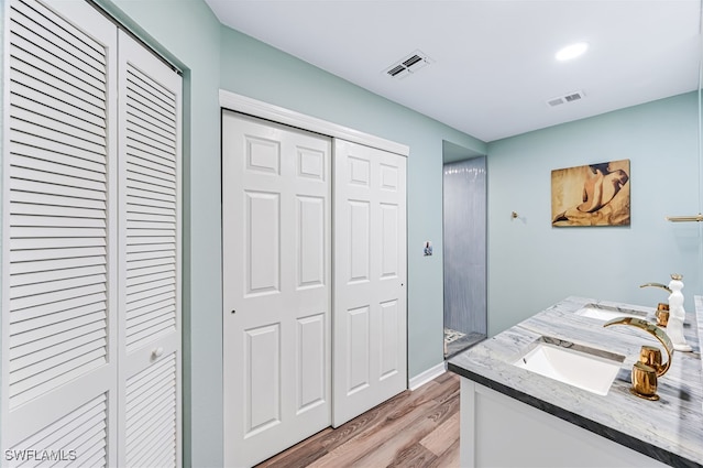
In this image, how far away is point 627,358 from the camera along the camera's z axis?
1143 millimetres

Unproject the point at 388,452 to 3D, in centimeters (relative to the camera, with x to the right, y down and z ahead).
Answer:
(24, 139, 175)

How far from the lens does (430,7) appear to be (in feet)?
4.38

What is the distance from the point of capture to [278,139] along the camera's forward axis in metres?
1.67

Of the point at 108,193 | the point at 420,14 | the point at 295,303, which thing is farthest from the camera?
the point at 295,303

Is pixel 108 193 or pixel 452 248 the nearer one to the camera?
pixel 108 193

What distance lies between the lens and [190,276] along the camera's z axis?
1.20 meters

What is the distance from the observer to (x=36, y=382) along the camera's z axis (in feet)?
2.26

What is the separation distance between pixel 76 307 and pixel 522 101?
10.00ft

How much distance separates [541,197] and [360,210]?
219 cm

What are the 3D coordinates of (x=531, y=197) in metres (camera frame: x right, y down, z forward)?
(2.00, -0.40, 3.04)

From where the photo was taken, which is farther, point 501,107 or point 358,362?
point 501,107

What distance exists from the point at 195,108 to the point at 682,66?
117 inches

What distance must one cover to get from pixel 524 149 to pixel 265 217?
2.98m

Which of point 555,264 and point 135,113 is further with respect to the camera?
point 555,264

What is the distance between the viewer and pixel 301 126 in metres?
1.73

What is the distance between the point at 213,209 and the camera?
4.44 ft

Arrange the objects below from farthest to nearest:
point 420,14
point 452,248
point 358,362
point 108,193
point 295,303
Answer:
1. point 452,248
2. point 358,362
3. point 295,303
4. point 420,14
5. point 108,193

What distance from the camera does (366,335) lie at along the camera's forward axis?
84.2 inches

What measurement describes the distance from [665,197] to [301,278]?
9.81ft

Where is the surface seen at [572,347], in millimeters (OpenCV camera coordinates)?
(1036, 531, 1287)

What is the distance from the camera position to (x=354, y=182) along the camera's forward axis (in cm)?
205

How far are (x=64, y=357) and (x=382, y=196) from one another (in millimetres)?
1918
